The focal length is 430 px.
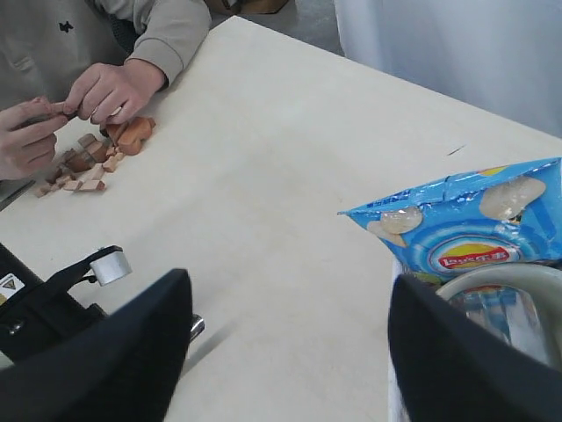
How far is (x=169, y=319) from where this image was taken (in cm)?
9.9

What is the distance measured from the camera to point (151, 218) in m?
0.546

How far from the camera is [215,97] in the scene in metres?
0.685

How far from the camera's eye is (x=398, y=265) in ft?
1.007

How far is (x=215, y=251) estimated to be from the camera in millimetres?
480

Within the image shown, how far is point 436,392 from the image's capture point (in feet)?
0.291

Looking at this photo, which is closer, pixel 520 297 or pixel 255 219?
pixel 520 297

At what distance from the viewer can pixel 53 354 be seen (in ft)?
0.240

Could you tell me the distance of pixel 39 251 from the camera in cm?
56.8

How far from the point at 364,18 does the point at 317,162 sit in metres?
0.579

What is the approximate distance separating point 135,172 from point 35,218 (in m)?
0.153

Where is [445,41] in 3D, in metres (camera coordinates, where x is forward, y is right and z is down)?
(0.842, 0.318, -0.294)

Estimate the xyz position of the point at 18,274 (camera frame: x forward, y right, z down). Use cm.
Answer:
(32.1, -19.3, 5.9)

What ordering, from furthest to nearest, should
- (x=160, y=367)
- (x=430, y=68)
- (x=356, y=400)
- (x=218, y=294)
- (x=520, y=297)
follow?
(x=430, y=68)
(x=218, y=294)
(x=356, y=400)
(x=520, y=297)
(x=160, y=367)

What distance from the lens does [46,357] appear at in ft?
0.236

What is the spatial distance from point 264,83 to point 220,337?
40.3cm

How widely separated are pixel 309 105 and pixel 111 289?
1.130ft

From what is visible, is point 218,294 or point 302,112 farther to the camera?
point 302,112

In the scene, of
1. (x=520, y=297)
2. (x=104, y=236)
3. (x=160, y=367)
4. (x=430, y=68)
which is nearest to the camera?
(x=160, y=367)

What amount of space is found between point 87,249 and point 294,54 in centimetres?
42.3

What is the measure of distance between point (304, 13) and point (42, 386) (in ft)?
8.138

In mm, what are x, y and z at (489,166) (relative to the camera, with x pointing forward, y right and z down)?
(449, 215, -28)

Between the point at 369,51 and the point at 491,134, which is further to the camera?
the point at 369,51
